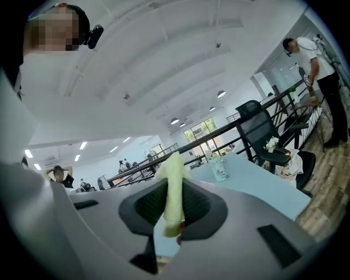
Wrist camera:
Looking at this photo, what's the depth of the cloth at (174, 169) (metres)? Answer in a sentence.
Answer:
In this image, the depth of the cloth at (174, 169) is roughly 0.10 m.
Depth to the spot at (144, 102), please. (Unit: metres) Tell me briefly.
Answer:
The spot at (144, 102) sits 3.89 m from the camera.
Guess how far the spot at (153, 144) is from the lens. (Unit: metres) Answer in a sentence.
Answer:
Measured from the camera, the spot at (153, 144) is 5.86 m away.
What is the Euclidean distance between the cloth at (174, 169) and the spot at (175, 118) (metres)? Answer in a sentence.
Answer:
In the real scene, the cloth at (174, 169) and the spot at (175, 118) are separated by 4.59 m, point to point.
